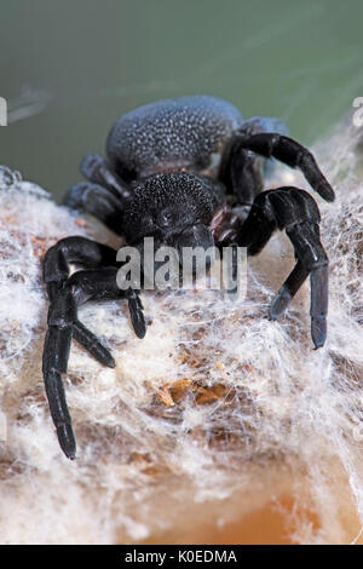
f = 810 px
Determine the physical width of the black spider at [178, 208].
Answer:
The breadth of the black spider at [178, 208] is about 0.7 inches.
From where this photo was taken, how far away is the black spider at [178, 208]?
Answer:
The z-distance from the camera to the black spider at [178, 208] is 1.6 inches.
